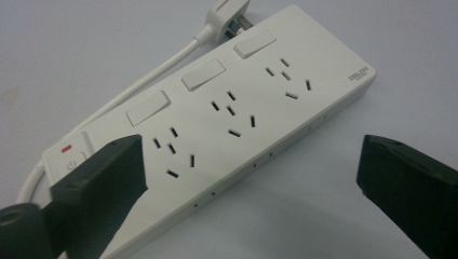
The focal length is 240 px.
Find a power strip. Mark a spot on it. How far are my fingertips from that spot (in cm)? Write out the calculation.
Where the fingertips would meet: at (247, 142), depth: about 11.2 cm
Power strip: at (234, 108), depth: about 15.2 cm
Forward = object depth - fingertip depth = 15.2 - 11.2 = 4.0 cm
Right of the fingertips: about -0.5 cm
Down from the fingertips: about -2.0 cm
Total distance = sqrt(forward^2 + right^2 + down^2) = sqrt(4.0^2 + (-0.5)^2 + (-2.0)^2) = 4.5 cm
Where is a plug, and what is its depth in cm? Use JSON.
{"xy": [225, 14], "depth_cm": 17.6}
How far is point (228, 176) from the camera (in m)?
0.136
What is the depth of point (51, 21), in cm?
24.8
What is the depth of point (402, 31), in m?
0.190
